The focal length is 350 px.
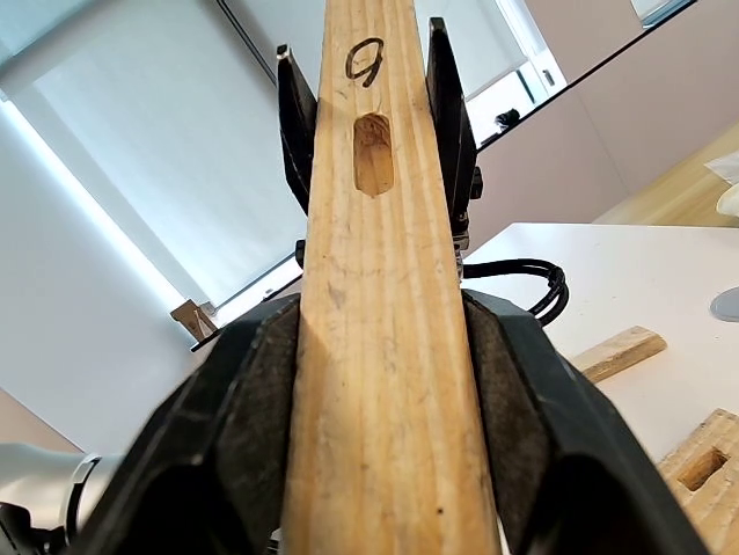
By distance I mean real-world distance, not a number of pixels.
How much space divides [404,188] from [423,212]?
1.0 centimetres

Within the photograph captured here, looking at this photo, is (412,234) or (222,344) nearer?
(222,344)

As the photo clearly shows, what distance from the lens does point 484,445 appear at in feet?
0.219

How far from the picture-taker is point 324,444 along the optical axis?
68 millimetres

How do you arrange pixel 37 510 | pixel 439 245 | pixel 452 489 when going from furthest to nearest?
pixel 37 510 → pixel 439 245 → pixel 452 489

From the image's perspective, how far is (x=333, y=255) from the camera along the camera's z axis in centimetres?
9.3

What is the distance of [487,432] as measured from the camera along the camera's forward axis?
67mm

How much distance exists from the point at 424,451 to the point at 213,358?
4.2cm

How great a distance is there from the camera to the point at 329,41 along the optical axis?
0.147 metres

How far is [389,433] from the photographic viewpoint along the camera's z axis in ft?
0.220

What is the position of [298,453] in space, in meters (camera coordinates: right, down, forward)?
(-0.014, 0.034, 0.068)

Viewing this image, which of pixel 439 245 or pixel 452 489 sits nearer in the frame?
pixel 452 489

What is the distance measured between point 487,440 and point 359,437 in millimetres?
25

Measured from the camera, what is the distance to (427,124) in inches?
4.66

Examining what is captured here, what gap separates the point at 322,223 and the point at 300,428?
55 millimetres

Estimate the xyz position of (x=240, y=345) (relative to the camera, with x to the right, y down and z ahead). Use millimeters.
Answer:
(-23, 12, 63)

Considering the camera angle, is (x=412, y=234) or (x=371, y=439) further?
(x=412, y=234)

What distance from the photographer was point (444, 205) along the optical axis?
100 mm

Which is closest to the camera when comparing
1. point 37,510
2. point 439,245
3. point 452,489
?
point 452,489

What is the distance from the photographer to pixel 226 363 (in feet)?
0.198

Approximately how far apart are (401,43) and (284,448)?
146 mm

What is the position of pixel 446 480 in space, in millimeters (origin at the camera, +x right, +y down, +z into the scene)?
(14, 37, 62)
